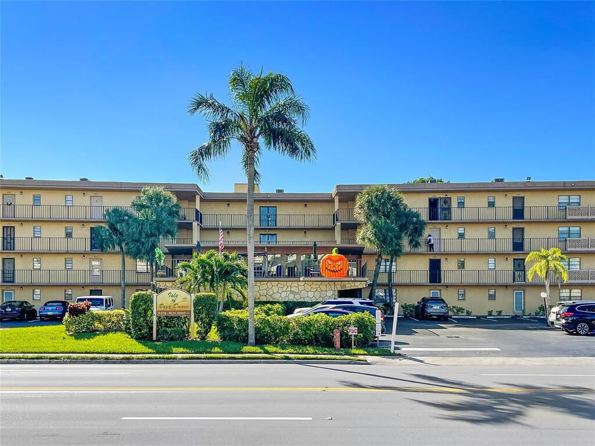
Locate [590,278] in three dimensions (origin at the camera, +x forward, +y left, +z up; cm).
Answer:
(3566, -2354, -444)

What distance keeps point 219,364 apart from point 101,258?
83.2 ft

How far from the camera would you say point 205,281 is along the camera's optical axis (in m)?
23.0

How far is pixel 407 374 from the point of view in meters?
14.3

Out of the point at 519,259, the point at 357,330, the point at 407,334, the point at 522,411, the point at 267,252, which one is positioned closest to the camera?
the point at 522,411

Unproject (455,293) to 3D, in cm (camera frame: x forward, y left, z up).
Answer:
(3778, -1345, -604)

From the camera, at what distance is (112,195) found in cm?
3819

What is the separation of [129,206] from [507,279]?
3239 centimetres

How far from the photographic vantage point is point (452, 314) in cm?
3691

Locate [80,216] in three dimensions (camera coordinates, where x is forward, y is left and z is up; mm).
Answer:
(37312, 18274, 587)

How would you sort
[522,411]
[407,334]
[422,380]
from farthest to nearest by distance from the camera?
[407,334], [422,380], [522,411]

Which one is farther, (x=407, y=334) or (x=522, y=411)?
(x=407, y=334)

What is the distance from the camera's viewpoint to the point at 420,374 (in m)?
14.2

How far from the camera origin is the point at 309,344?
64.6 feet

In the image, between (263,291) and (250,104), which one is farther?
(263,291)

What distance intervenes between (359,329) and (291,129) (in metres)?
9.40

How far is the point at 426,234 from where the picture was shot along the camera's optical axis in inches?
1506

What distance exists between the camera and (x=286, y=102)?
19.9m

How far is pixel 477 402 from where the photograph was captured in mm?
10336

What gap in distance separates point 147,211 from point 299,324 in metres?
18.1

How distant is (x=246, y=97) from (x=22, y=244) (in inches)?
1108

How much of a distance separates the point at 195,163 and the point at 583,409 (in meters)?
16.7

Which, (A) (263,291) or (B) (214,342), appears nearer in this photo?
(B) (214,342)
